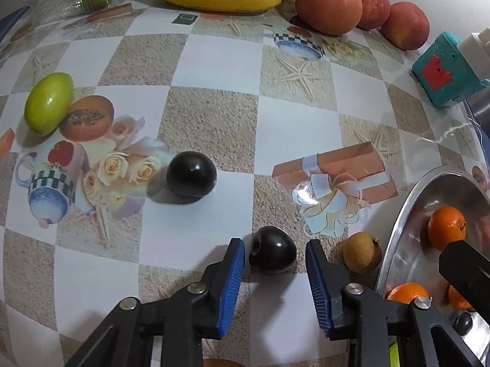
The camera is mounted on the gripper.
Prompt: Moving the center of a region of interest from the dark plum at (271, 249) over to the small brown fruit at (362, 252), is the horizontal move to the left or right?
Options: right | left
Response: right

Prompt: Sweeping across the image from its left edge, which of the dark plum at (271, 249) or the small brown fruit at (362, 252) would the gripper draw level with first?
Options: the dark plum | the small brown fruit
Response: the dark plum

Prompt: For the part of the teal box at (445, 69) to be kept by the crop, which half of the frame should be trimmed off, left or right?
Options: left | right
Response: left

